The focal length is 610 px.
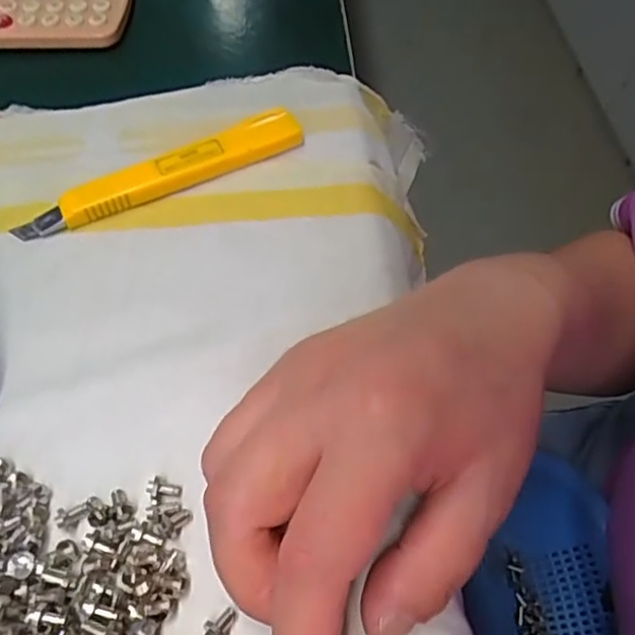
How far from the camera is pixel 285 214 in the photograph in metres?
0.27

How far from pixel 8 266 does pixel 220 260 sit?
3.48 inches

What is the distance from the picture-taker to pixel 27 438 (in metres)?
0.21

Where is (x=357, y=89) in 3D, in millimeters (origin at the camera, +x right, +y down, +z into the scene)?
(21, -118, 315)

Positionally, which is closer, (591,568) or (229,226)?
(229,226)

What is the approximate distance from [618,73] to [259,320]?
4.770 feet

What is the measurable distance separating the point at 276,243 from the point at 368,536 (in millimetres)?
140

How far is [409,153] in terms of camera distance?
0.36 m

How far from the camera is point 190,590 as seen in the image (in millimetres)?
190

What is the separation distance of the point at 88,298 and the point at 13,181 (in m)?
0.09

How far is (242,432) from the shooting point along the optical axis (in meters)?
0.18

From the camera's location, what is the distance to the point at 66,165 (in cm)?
28.8

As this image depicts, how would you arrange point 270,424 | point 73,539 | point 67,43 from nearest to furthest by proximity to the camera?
point 270,424 → point 73,539 → point 67,43

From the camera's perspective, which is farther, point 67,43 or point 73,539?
point 67,43

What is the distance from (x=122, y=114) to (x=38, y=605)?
223 mm

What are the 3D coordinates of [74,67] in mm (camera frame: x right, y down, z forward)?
(-140, -144, 346)

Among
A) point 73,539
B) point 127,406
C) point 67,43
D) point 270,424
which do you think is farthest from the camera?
point 67,43

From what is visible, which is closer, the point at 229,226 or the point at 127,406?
the point at 127,406

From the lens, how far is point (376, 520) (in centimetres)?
15.6

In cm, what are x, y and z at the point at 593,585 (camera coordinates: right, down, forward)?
(15.8, 15.3, 35.6)

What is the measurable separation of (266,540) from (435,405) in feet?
0.19

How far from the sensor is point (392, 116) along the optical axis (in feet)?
1.10

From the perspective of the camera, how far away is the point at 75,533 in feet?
0.65
